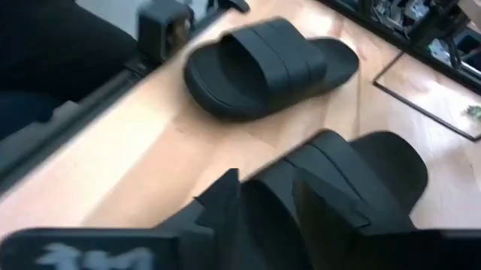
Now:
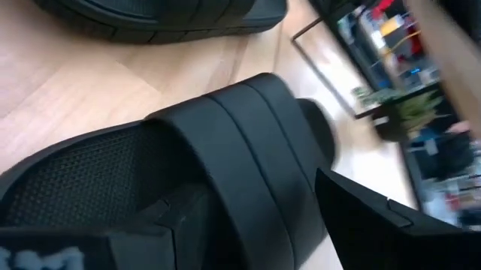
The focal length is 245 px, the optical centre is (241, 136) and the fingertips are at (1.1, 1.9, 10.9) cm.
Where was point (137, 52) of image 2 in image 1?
[257, 123]
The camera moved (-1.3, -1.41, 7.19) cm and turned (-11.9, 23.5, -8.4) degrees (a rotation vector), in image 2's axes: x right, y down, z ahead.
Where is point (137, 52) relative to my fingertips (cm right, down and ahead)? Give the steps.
Same point in image 1: (257, 123)
Lens distortion: small, but the parallax is too slight for a reliable depth
Depth by eye ~ 14.8 cm
Right of the camera = (x - centre x) * depth / focal length = (137 - 241) * 14.8 / 245 = -6.3 cm
Down from the camera = (y - centre y) * depth / focal length = (52 - 136) * 14.8 / 245 = -5.1 cm
Offset = (right, down, depth) - fingertips = (-6.3, -5.1, 14.8) - (1.1, 1.9, 10.9) = (-7.4, -7.0, 3.9) cm
Between the fingers? no
